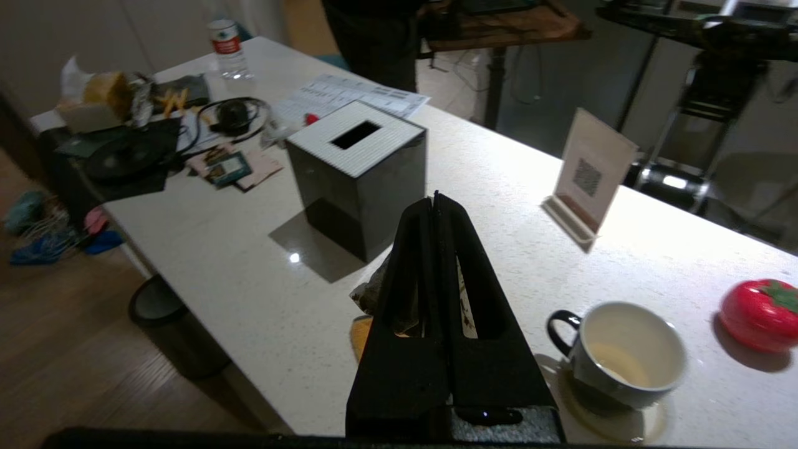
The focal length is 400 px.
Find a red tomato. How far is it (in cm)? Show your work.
Pixel: (760, 303)
Opposite edges: (758, 280), (758, 350)
Size in the image = 350 − 280 = 70 px
Actual size ≈ 7.6 cm
Depth = focal length × actual size / size in the image = 400 × 7.6 / 70 = 43.4 cm
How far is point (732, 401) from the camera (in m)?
0.409
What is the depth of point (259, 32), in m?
2.176
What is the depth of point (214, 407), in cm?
123.9
